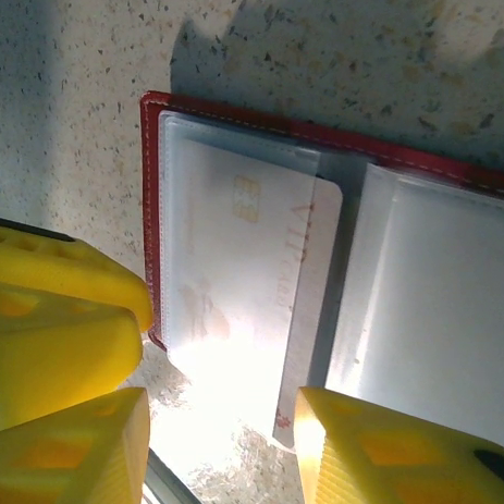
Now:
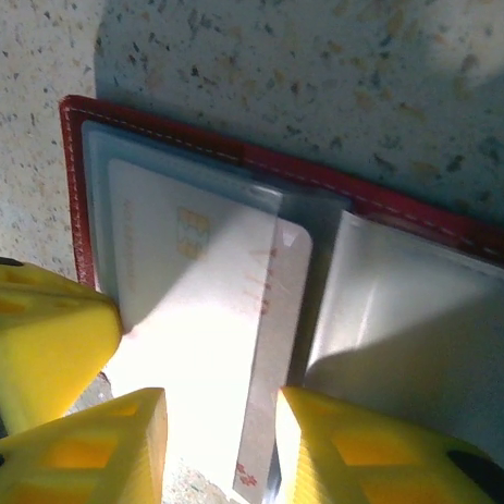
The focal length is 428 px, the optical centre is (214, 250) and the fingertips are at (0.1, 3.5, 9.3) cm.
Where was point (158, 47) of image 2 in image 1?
[237, 38]
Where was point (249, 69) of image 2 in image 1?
[315, 52]
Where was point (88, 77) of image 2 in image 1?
[173, 67]
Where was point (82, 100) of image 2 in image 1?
[158, 94]
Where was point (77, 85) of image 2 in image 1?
[163, 74]
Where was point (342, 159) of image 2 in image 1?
[390, 124]
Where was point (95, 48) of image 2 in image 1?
[181, 42]
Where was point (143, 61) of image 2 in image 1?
[223, 51]
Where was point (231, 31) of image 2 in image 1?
[301, 21]
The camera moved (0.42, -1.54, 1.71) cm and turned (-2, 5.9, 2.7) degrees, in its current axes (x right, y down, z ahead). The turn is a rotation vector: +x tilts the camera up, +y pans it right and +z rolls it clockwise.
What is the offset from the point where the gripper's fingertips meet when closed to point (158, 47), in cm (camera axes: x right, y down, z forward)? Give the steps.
In image 1: (237, 38)
Lens distortion: small
Corrected for the turn = (237, 38) rotated by (2, -5.9, -2.7) degrees = (182, 19)
Disparity in y = 19 - 47 = -28 px
Pixels from centre = 19 - 250 = -231 px
Depth = (focal length * move down - pixels from centre * move ahead) / disparity = (428 * (-1.54) - (-231) * 1.71) / (-28) = (-659.12 - (-395.01)) / (-28) = -264.11 / (-28) = 9.4 cm
Right of the camera = (x - centre x) * depth / focal length = (158 - 214) * 9.4 / 428 = -1.2 cm
Down from the camera = (y - centre y) * depth / focal length = (47 - 250) * 9.4 / 428 = -4.5 cm
Offset = (right, down, depth) - fingertips = (-1.2, -4.5, 9.4) - (0.1, 3.5, 9.3) = (-1.3, -8.0, 0.1) cm
Between the fingers? no
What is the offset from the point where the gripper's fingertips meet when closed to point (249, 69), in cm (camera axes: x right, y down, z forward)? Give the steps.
In image 1: (315, 52)
Lens distortion: small
Corrected for the turn = (315, 52) rotated by (2, -5.9, -2.7) degrees = (261, 34)
Disparity in y = 34 - 69 = -35 px
Pixels from centre = 34 - 250 = -216 px
Depth = (focal length * move down - pixels from centre * move ahead) / disparity = (428 * (-1.54) - (-216) * 1.71) / (-35) = (-659.12 - (-369.36)) / (-35) = -289.76 / (-35) = 8.3 cm
Right of the camera = (x - centre x) * depth / focal length = (249 - 214) * 8.3 / 428 = 0.7 cm
Down from the camera = (y - centre y) * depth / focal length = (69 - 250) * 8.3 / 428 = -3.5 cm
Offset = (right, down, depth) - fingertips = (0.7, -3.5, 8.3) - (0.1, 3.5, 9.3) = (0.6, -7.0, -1.0) cm
Between the fingers? no
